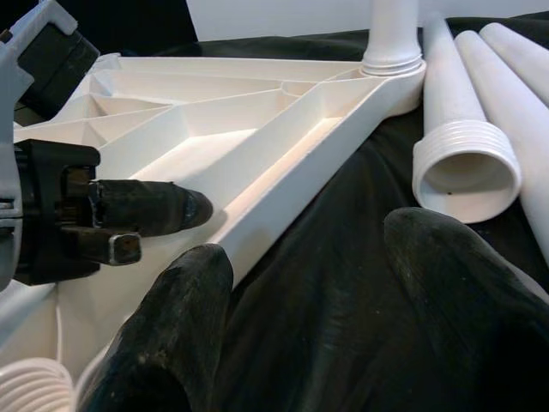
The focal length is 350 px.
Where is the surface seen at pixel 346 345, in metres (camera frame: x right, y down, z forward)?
(0.035, 0.069, 0.167)

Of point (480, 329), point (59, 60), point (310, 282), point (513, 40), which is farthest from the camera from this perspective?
point (513, 40)

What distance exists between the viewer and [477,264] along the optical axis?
0.215 ft

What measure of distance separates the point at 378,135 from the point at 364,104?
0.050 m

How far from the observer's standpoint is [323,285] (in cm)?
19.4

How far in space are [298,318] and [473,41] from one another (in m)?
0.415

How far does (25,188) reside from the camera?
126mm

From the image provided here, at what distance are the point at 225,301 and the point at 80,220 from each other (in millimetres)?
80

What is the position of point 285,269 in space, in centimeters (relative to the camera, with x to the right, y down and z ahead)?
(0.6, 3.9, 20.4)

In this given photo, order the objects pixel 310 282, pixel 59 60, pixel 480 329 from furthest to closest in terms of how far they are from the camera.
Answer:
pixel 310 282
pixel 59 60
pixel 480 329

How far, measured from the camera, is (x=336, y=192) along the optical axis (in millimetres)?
259

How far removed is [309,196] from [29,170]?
16.0cm

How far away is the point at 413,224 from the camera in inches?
3.41

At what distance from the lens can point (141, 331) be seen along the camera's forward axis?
0.060 metres

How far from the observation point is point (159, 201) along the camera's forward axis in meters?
0.154

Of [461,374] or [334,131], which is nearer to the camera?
[461,374]

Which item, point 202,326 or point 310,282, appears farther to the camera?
point 310,282

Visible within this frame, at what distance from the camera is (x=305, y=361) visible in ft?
0.533

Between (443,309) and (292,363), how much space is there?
109 mm

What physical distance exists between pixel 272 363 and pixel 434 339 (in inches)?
4.10

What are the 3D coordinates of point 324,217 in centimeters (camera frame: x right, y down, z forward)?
(3.4, 1.0, 23.7)

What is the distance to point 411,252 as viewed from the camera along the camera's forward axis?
0.276 feet

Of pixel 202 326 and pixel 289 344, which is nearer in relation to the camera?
pixel 202 326
